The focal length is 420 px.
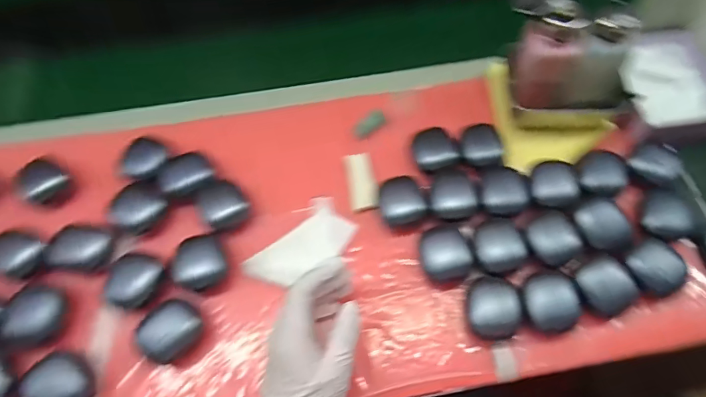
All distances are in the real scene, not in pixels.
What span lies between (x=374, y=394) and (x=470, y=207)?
197 millimetres

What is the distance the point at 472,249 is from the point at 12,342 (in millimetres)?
424

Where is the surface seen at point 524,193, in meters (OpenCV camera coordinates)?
(0.175, -0.005, 0.408)

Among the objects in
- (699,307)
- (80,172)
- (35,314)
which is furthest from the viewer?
(80,172)

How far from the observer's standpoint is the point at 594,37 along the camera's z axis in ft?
1.255

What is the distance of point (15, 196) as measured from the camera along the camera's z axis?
505 millimetres

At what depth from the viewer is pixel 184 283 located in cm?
41.9

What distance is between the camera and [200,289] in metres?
0.429

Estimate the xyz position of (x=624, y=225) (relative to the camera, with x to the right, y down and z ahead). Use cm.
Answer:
(26.5, 2.7, 38.0)

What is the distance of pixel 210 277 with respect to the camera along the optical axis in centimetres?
43.1

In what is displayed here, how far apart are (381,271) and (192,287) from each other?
17.9 centimetres

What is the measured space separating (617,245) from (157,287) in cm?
44.2

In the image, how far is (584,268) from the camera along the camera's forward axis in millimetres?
379

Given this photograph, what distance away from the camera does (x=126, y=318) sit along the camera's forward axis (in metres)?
0.422

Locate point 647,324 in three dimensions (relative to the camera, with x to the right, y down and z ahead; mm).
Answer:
(274, 117, 359)

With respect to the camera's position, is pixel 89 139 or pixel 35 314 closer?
pixel 35 314

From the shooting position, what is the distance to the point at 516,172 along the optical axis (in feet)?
1.408

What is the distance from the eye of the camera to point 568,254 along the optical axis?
1.273 feet

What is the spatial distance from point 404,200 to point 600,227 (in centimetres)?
19.4

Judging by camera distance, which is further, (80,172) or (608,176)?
(80,172)

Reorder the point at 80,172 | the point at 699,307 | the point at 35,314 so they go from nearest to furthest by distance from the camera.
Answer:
the point at 699,307 → the point at 35,314 → the point at 80,172

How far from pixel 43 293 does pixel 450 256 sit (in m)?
0.392
